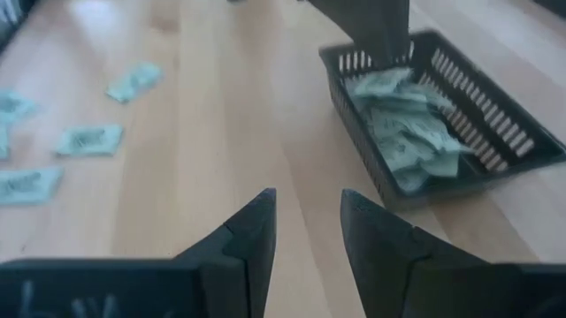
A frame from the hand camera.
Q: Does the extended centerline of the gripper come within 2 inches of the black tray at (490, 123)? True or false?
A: false
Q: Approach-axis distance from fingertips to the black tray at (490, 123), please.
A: about 4.5 inches
